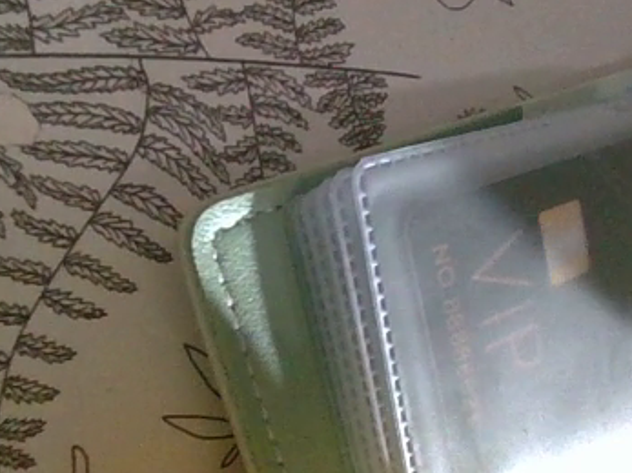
Operator: How far is the spot at pixel x=263, y=175 from the spot at pixel x=543, y=388?
[A] 11.0 cm
[B] 23.9 cm
[C] 52.1 cm
[D] 5.1 cm
Robot: [D] 5.1 cm
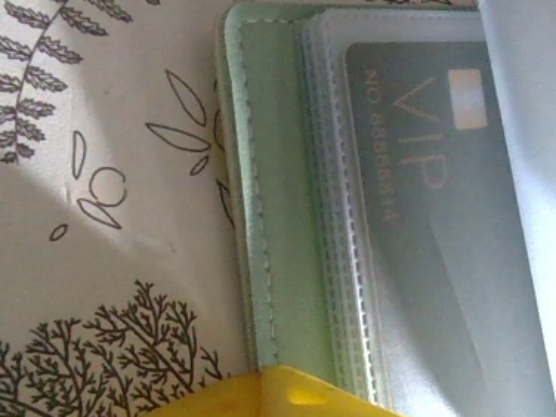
Operator: How far is the spot at pixel x=334, y=302 from the spot at pixel x=135, y=302?
[A] 1.8 cm
[B] 3.1 cm
Robot: [B] 3.1 cm
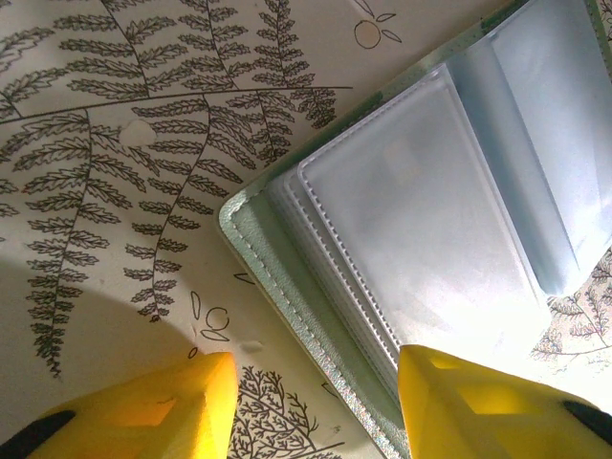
Operator: How far is the spot at pixel x=67, y=63 from the spot at pixel x=481, y=149?
[A] 16.4 cm
[B] 11.4 cm
[C] 34.2 cm
[D] 23.7 cm
Robot: [B] 11.4 cm
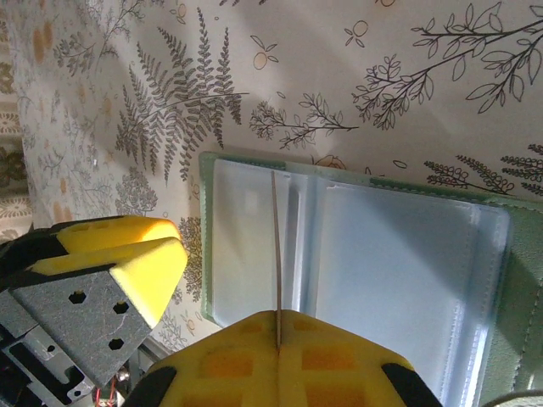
Operator: How far is the spot at pixel x=155, y=91 from the spot at pixel x=51, y=36?
[A] 73.2 cm
[B] 133.3 cm
[C] 40.2 cm
[D] 22.1 cm
Robot: [D] 22.1 cm
